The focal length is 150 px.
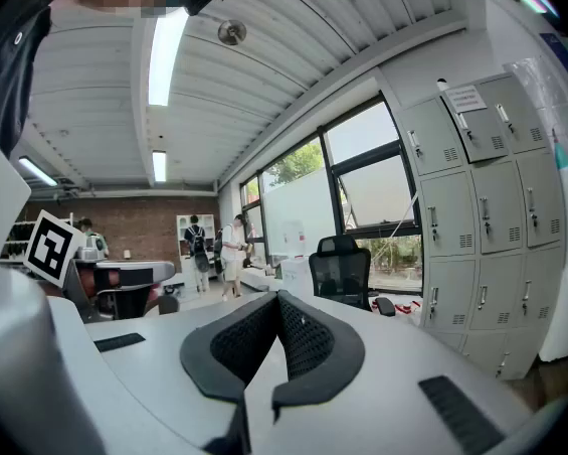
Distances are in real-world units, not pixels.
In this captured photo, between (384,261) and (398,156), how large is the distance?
3.876ft

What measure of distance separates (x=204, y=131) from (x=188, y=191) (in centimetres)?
217.9

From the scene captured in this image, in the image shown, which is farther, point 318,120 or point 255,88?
point 318,120

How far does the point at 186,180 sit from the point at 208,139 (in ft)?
6.62

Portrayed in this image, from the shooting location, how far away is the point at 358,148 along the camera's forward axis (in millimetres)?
1580

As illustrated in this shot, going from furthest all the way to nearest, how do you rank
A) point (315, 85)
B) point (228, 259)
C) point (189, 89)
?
point (228, 259) > point (315, 85) > point (189, 89)

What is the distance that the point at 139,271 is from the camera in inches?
5.02

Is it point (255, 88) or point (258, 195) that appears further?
point (258, 195)

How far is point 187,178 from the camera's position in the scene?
3.51m

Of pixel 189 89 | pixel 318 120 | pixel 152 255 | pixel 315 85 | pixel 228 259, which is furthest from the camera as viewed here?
pixel 152 255

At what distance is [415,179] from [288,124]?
1.84 m

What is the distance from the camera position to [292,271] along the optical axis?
1.71 m

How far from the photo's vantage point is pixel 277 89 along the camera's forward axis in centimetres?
141.6

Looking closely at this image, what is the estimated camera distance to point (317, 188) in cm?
208.5

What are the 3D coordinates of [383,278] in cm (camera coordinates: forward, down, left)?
(164.2, 62.8, -121.2)

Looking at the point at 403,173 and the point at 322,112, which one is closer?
the point at 403,173

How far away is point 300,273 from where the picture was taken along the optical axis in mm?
1643

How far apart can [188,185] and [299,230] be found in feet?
12.18

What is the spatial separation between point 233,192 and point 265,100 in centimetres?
247.0

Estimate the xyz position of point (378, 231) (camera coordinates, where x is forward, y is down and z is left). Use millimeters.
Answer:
(1458, 45, -988)

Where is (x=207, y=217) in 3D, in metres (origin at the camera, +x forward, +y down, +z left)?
(3.975, -0.255, 2.154)

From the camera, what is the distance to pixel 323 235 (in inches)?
81.29

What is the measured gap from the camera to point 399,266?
1.49 metres
